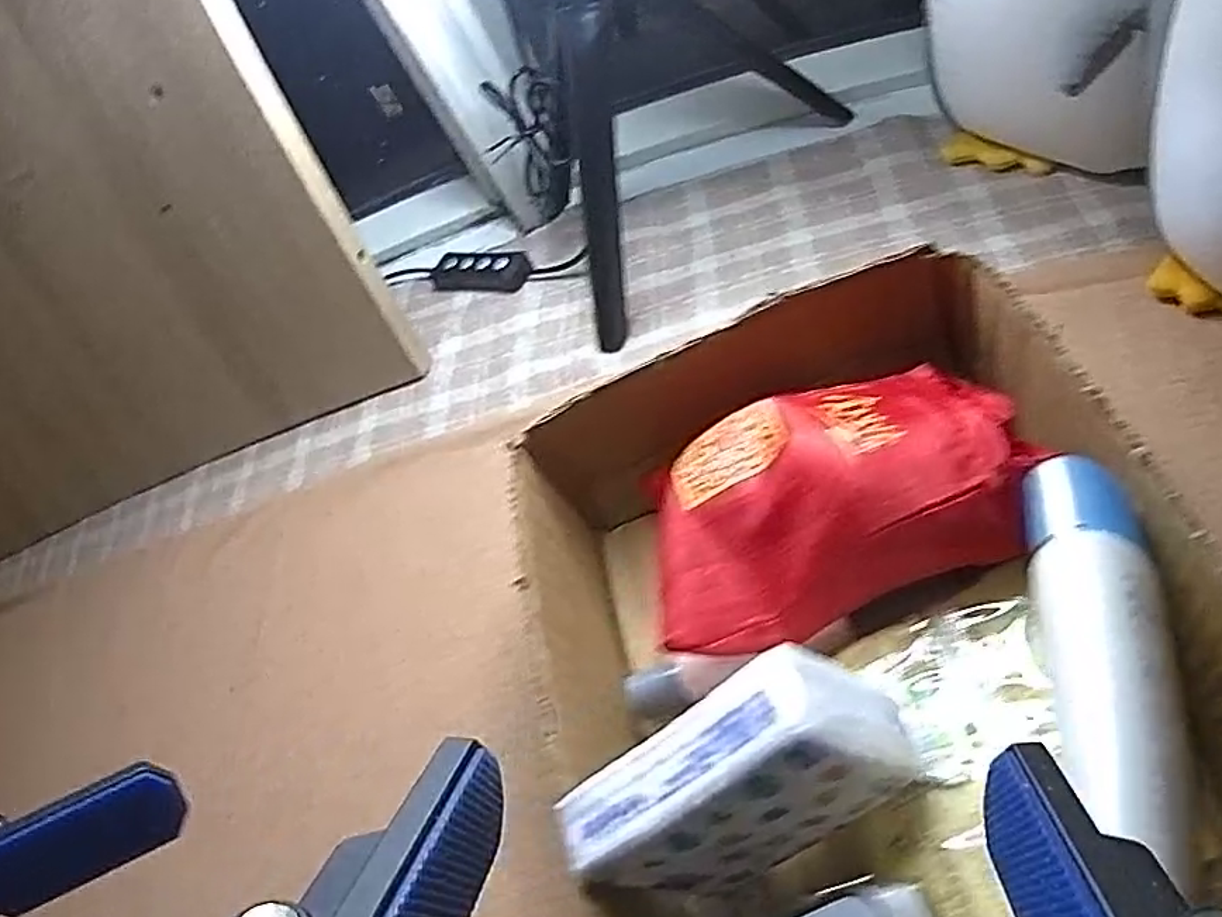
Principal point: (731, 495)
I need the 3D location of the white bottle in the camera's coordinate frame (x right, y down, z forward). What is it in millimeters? (80, 15, 181)
